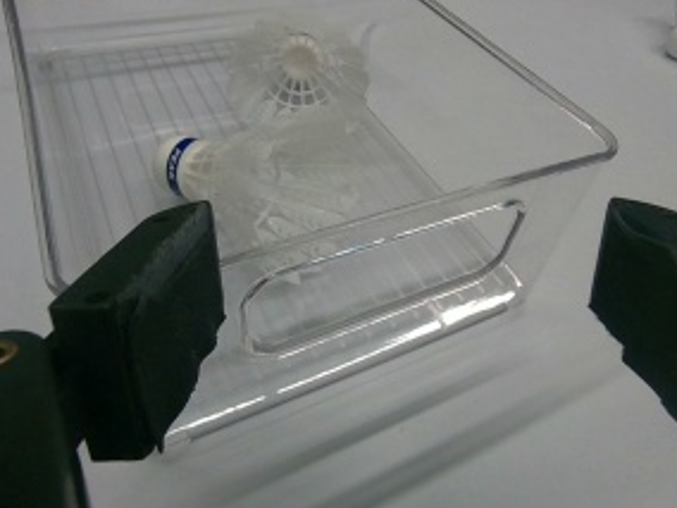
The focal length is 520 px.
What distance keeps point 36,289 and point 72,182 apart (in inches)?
2.40

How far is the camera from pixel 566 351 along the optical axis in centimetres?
19.0

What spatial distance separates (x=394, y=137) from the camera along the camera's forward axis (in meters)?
0.277

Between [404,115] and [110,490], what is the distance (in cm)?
22.9

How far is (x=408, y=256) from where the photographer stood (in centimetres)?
21.8

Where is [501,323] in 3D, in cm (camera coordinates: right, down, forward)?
(6.4, 2.7, 19.7)

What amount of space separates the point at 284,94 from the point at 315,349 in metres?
0.137

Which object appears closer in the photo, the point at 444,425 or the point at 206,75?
the point at 444,425

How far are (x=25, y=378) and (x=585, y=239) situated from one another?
0.230 m

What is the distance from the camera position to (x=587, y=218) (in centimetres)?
24.6

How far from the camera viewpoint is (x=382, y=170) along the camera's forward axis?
10.10 inches

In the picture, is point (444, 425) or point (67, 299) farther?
point (444, 425)

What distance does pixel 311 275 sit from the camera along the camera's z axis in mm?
206

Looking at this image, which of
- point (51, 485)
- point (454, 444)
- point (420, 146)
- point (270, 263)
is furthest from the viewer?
point (420, 146)

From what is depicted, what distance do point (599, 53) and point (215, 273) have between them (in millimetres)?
394

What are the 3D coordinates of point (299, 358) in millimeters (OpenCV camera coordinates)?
(-13, 36, 180)

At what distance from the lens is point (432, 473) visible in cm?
15.6

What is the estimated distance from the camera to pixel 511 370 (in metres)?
0.183

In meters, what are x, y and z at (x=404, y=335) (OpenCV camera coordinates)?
(0.025, 0.030, 0.190)

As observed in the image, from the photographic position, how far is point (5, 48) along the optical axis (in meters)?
0.304

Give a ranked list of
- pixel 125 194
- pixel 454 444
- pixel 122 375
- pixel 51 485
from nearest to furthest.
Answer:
pixel 51 485
pixel 122 375
pixel 454 444
pixel 125 194

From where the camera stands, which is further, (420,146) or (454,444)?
(420,146)

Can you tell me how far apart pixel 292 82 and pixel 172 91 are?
75 mm
